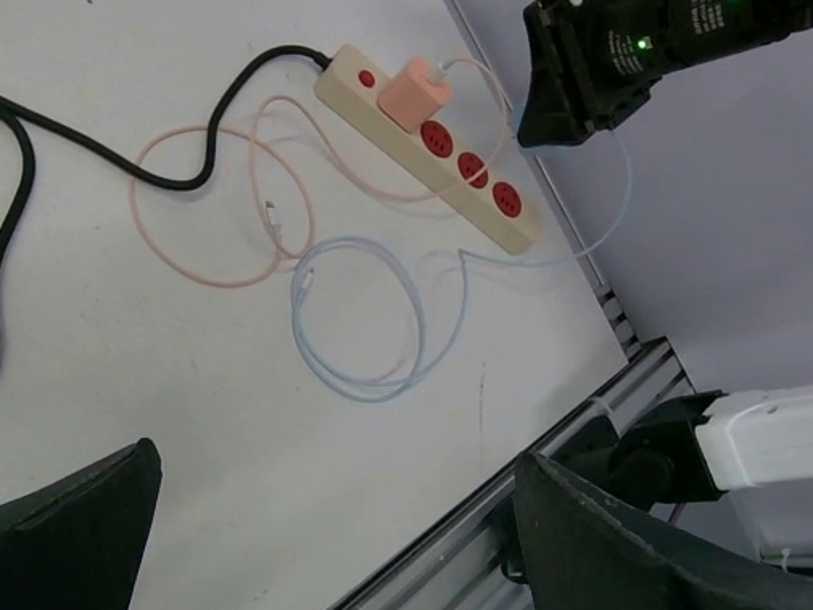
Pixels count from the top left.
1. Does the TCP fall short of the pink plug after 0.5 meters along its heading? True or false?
False
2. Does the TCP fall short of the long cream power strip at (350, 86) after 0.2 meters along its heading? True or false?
True
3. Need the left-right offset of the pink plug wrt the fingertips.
0.042 meters to the right
